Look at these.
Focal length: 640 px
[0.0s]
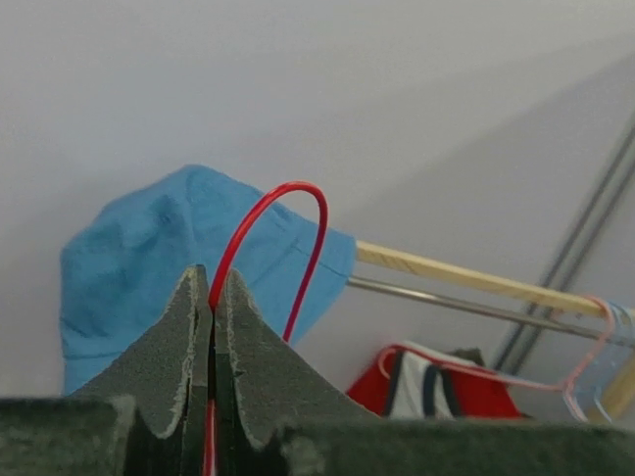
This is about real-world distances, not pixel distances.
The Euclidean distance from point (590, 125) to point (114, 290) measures 64.6 cm.
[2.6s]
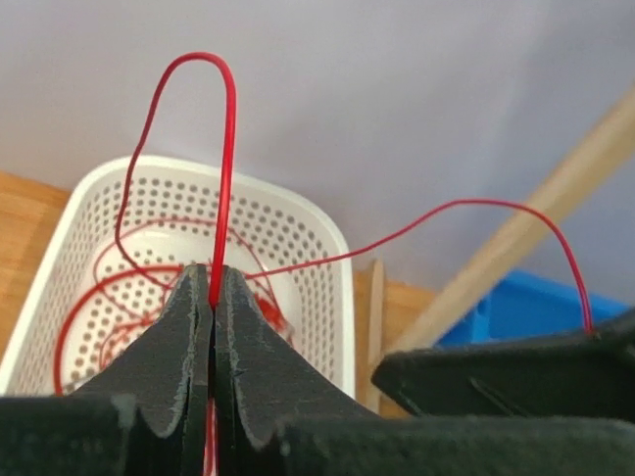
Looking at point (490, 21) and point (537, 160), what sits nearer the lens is point (490, 21).
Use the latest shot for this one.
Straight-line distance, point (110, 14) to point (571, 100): 35.1 cm.
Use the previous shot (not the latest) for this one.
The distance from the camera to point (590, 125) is 83.8 cm.
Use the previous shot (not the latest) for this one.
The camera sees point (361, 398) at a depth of 85.6 cm.
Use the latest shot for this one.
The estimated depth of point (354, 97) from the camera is 50.7 cm.
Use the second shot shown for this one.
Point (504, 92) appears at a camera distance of 49.7 cm.
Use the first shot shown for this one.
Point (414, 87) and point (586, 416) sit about 40.0 cm from each other.
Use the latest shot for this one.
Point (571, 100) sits 50.1 cm from the camera.
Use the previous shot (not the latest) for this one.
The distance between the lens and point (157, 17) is 53.7 cm.
